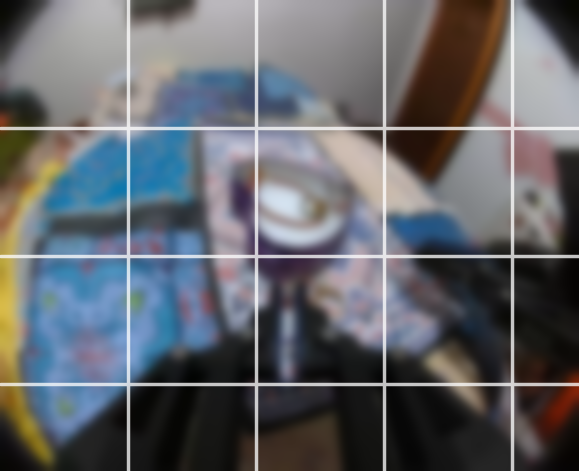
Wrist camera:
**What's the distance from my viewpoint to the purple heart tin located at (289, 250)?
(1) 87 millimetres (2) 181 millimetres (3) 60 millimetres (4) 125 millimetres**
4

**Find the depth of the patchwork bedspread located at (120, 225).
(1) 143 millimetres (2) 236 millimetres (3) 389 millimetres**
1

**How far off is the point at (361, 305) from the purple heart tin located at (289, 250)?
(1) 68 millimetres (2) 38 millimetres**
1

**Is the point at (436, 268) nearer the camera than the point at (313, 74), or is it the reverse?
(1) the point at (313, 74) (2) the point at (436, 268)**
2

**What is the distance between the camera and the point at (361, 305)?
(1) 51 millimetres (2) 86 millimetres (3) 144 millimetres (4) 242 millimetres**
3

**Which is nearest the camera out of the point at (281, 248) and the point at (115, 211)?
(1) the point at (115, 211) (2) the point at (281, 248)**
2

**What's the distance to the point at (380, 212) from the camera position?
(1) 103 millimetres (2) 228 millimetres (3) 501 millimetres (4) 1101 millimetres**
2

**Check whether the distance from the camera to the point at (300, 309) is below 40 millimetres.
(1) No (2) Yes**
1

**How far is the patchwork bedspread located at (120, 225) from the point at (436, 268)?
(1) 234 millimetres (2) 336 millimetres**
1

